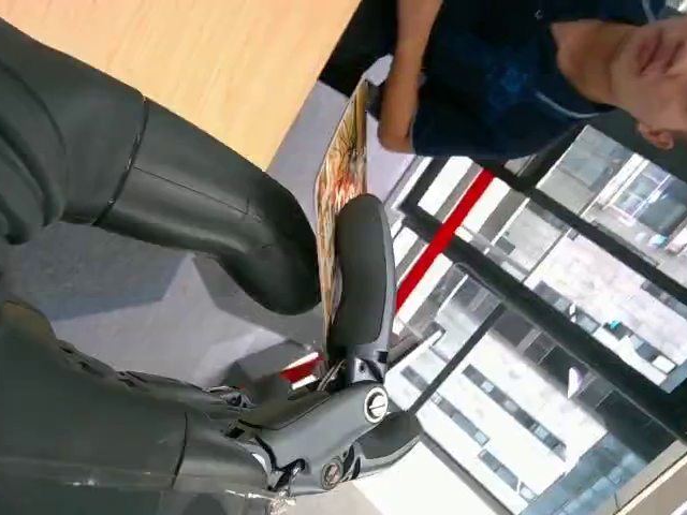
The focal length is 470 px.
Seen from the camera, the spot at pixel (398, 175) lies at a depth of 3.15 m.
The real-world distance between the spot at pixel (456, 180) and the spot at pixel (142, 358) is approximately 2.26 m.
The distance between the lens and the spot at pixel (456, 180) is 3.22 m.
